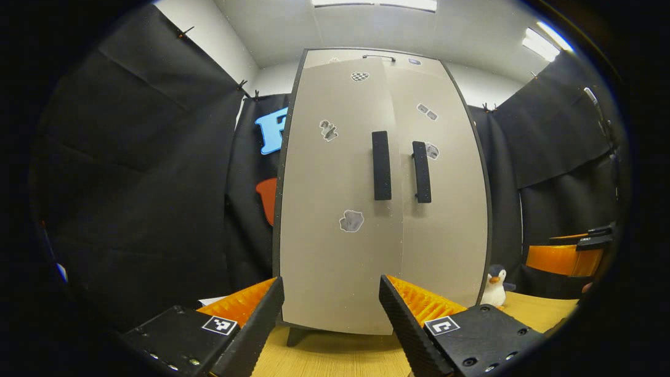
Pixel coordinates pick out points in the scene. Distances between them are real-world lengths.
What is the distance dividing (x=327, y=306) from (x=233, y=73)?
1.962m

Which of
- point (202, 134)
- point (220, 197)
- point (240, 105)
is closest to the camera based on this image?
point (202, 134)

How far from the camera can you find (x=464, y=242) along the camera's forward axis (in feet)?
1.156

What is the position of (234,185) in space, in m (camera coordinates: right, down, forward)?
(-0.492, -0.021, 0.883)

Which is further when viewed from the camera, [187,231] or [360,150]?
[187,231]

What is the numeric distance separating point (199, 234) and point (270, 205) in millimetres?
372

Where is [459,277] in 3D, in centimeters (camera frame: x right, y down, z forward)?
(28.0, 22.4, 33.3)

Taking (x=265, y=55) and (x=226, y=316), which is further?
(x=265, y=55)

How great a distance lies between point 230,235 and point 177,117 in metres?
0.646

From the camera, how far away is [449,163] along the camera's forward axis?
1.290 feet

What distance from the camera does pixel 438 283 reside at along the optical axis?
33.3cm

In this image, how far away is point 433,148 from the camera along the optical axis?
0.402m

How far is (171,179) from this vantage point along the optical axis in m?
0.534

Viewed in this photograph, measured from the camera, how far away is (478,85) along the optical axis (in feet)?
4.829

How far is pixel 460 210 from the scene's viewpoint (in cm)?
36.9

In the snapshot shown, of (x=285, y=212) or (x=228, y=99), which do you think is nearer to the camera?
(x=285, y=212)

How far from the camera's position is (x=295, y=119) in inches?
17.25

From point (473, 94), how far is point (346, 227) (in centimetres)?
215.9

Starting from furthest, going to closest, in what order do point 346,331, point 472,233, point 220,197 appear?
point 220,197, point 472,233, point 346,331

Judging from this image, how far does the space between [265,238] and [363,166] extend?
2.283ft

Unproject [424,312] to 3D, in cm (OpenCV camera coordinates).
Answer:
(5.1, 8.0, 8.3)

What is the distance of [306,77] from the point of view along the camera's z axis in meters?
0.480

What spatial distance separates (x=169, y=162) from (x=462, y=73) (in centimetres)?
265.2
